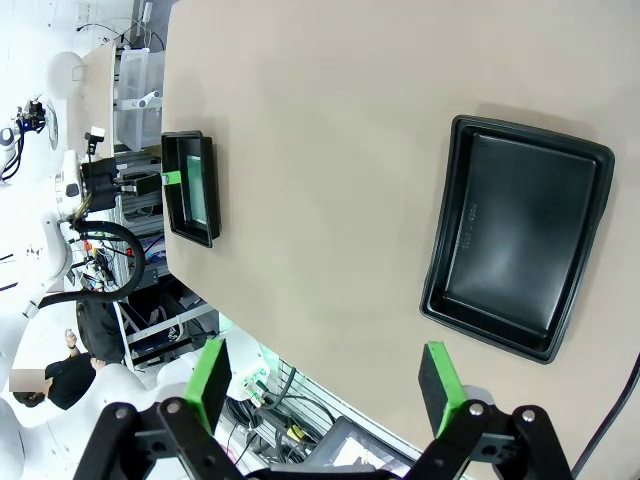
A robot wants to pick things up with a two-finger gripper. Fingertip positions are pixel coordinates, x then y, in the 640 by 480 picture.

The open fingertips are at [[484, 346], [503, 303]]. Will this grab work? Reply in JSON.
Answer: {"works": true}

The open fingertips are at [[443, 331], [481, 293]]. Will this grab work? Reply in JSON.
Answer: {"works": true}

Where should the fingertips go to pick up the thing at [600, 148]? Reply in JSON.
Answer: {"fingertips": [[562, 253], [596, 265]]}

